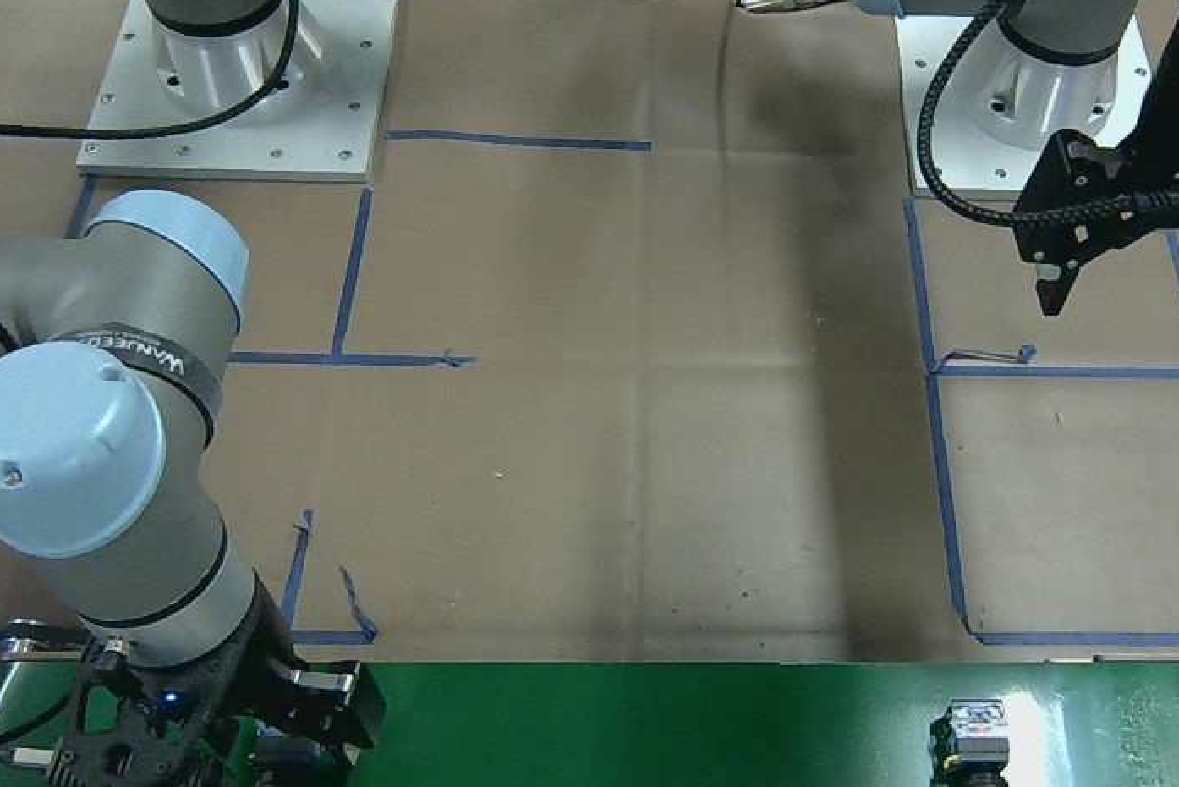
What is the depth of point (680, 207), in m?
1.056
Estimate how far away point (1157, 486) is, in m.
0.940
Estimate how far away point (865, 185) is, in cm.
108.5
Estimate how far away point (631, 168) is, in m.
1.081
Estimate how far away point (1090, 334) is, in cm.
101.6
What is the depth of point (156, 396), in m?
0.501
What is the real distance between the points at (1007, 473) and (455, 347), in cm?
46.1
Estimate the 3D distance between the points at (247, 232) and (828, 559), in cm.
58.2
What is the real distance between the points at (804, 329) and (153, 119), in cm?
61.9
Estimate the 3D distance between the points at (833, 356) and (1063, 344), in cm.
19.8
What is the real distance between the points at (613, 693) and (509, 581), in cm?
15.4
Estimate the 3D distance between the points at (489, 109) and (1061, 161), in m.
0.727
